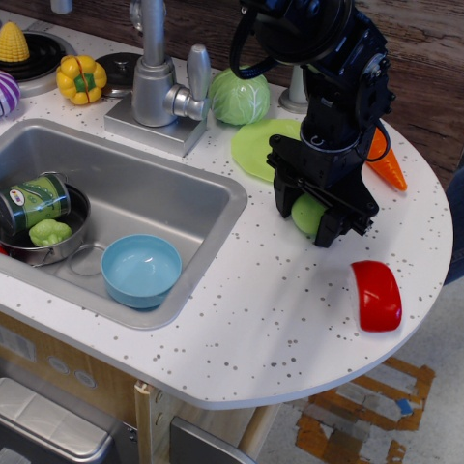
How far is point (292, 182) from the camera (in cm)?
46.5
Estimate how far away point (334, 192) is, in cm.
42.9
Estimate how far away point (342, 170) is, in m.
0.427
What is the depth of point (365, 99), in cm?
35.3
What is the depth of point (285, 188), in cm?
46.9
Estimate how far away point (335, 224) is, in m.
0.438
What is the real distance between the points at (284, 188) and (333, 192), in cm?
4.8
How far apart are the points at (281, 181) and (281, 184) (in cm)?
0.3
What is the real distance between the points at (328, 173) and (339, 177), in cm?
2.0
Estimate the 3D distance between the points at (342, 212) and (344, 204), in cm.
1.2
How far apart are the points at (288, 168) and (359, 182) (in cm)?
5.6
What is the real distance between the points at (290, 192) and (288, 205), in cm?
1.8
